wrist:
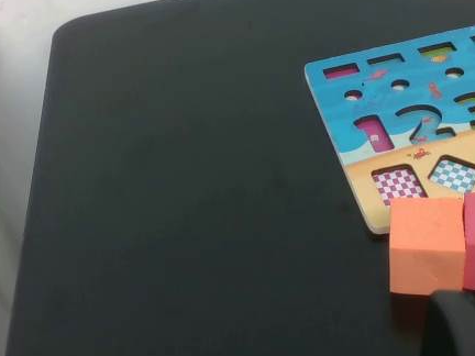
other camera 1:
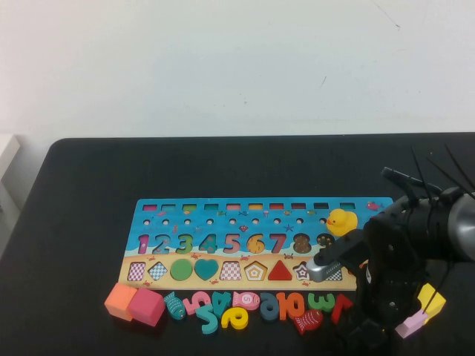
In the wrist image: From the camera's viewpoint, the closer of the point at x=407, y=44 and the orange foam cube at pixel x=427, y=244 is the orange foam cube at pixel x=427, y=244.
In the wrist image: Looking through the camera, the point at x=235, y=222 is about 38.6 cm away.
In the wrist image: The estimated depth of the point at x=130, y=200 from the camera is 41.7 cm.
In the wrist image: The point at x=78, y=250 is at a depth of 39.1 cm.
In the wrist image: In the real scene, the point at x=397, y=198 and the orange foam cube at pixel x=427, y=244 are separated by 4.1 cm, point to point.
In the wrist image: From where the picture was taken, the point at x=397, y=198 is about 34.3 cm away.
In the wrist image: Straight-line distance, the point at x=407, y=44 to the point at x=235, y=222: 20.9 cm.
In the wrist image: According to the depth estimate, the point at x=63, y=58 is 58.1 cm from the camera.
